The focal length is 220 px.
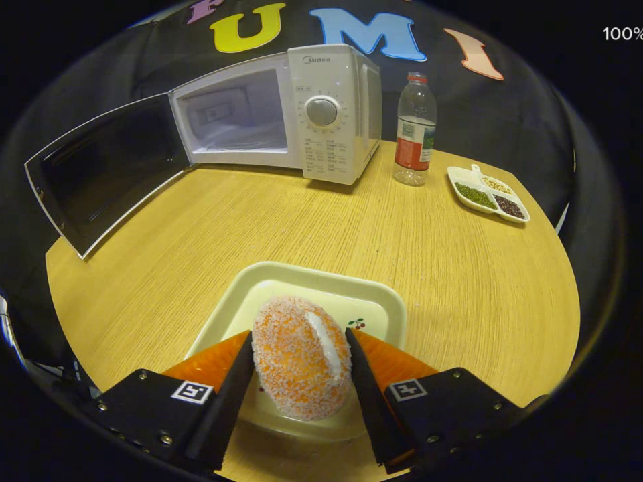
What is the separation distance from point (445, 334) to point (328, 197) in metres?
0.243

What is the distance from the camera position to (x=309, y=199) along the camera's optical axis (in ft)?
0.977

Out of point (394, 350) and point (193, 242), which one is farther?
point (193, 242)

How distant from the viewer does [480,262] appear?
0.681 feet

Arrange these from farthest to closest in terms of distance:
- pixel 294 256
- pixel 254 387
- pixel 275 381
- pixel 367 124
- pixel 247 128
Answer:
pixel 247 128 > pixel 367 124 > pixel 294 256 > pixel 254 387 > pixel 275 381

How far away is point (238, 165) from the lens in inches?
15.94

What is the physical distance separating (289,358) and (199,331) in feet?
0.348

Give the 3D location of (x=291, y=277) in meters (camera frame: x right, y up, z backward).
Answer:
(-0.027, -0.037, -0.188)

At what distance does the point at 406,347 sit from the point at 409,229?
15.9 cm

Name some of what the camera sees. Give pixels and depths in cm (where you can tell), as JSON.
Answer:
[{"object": "white microwave", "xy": [331, 107], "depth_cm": 20.9}, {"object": "orange crumb-coated bun", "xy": [301, 358], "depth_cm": 10.0}, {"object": "round wooden table", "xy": [337, 227], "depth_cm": 25.3}, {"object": "clear plastic bottle", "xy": [414, 130]}, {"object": "pale green tray", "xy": [337, 298], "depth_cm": 18.0}, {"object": "microwave door", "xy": [103, 171]}]

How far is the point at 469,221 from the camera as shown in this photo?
0.265 m

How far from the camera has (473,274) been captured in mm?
195

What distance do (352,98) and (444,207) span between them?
0.710 feet

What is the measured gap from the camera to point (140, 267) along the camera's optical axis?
20.2 centimetres

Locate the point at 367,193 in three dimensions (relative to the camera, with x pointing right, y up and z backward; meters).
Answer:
(0.070, 0.081, -0.310)

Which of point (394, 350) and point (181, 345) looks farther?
point (181, 345)

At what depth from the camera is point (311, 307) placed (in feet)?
0.417

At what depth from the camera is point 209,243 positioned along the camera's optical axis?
0.770ft
